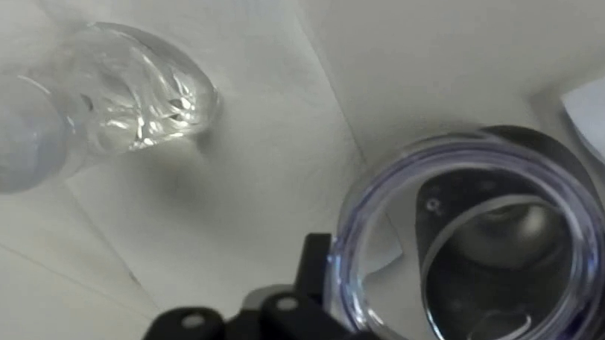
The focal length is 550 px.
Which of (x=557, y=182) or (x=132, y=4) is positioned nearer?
(x=557, y=182)

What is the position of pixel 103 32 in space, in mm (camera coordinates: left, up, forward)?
(104, 72, 306)

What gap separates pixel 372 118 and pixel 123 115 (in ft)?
0.422

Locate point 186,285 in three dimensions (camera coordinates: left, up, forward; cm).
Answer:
(7.8, -7.9, 37.7)

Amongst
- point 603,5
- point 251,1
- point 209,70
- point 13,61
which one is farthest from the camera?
point 13,61

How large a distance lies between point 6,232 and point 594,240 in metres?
0.377

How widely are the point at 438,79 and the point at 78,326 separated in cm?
28.1

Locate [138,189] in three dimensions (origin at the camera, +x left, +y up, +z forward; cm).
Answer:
(10.2, -1.2, 35.6)

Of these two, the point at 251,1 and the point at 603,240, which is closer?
the point at 603,240

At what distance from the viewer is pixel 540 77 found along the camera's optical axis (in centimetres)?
27.7

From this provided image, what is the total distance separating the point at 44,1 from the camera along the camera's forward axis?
1.057 ft

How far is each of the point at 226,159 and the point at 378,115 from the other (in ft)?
0.313

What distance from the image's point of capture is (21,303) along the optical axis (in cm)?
39.1

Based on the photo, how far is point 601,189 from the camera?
0.945 feet

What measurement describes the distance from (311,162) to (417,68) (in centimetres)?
8.2

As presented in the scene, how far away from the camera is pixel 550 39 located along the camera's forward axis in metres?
0.269

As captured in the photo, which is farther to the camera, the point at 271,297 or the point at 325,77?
the point at 325,77

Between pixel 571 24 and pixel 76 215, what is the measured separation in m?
0.321

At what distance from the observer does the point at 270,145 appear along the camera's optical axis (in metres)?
0.324

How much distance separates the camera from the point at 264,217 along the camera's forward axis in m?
0.343

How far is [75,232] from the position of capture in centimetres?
38.2

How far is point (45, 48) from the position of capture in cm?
33.1

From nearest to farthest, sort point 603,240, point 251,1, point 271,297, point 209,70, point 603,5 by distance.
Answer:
point 271,297 → point 603,240 → point 603,5 → point 251,1 → point 209,70
